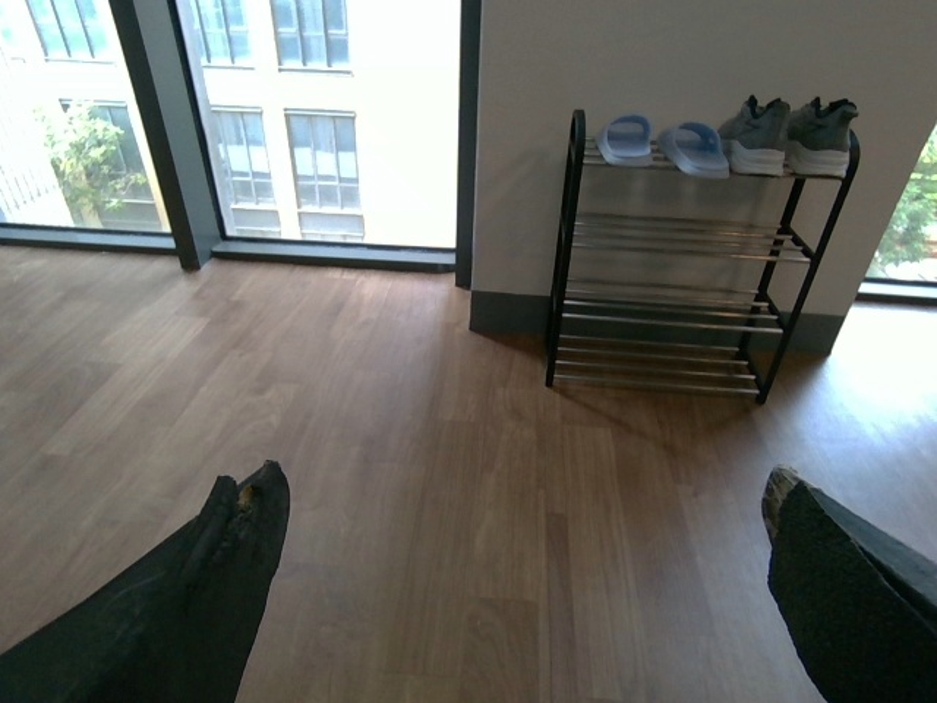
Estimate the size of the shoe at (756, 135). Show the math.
Physical size ≈ 11.0 cm
Opposite edges: (719, 131), (786, 139)
Size in pixels = √((786 − 719)² + (139 − 131)²) = 67 px
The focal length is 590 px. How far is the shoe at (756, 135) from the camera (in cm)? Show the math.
Depth = focal length × physical size / size in pixels = 590 × 11.0 / 67 = 96.9 cm
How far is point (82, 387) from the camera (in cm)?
119.5
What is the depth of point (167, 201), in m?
1.632
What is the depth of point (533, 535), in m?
0.887
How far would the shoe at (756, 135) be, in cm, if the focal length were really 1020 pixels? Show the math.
Depth = focal length × physical size / size in pixels = 1020 × 11.0 / 67 = 167.5 cm
